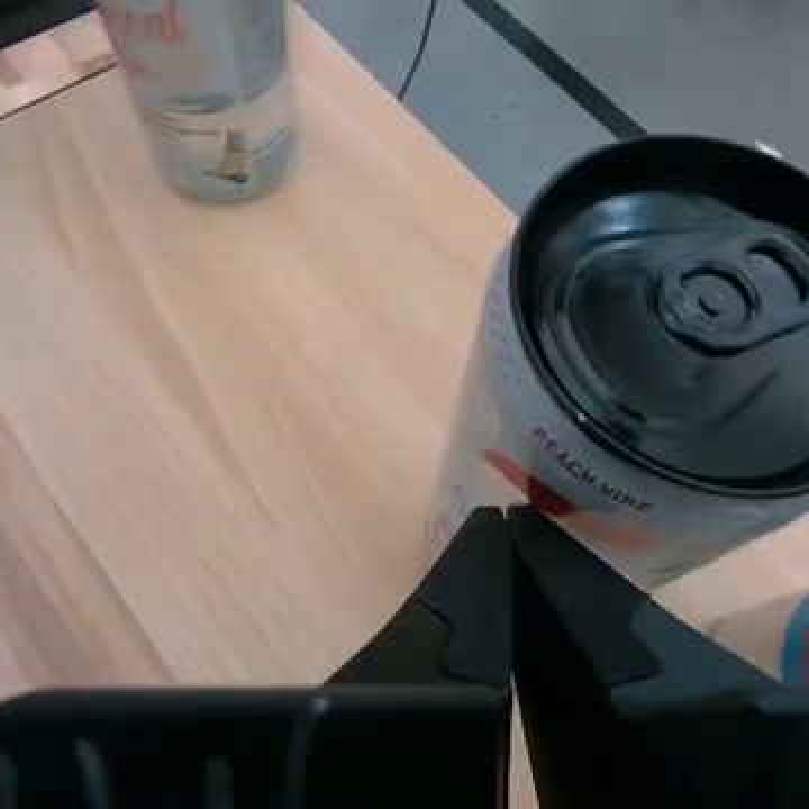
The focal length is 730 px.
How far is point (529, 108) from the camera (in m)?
1.678
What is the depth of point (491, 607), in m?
0.073
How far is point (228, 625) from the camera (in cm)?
22.2
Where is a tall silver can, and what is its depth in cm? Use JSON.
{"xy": [203, 48], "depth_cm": 21.5}
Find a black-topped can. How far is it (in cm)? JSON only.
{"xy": [691, 371], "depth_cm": 10.6}
